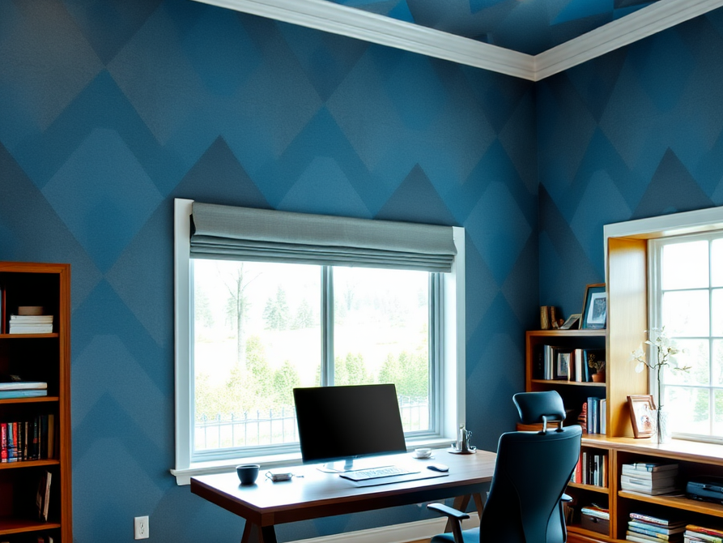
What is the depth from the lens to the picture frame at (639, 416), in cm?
467.2
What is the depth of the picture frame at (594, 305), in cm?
494.1
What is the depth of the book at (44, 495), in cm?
346.3
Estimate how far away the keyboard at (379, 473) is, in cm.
327.0
